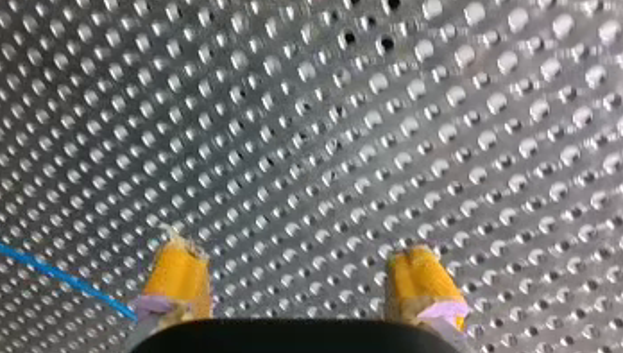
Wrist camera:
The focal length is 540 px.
Query: Which is nearer to us in this shot, the spot at pixel <552, 92> or the spot at pixel <421, 296>?
Result: spot at pixel <421, 296>
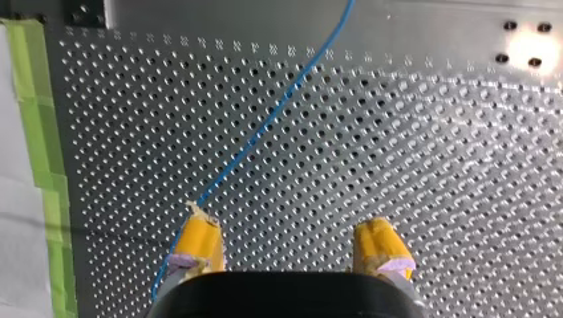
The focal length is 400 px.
Query: Which is nearer to us in this shot, the spot at pixel <468, 255> or the spot at pixel <525, 73>?
Result: spot at pixel <525, 73>
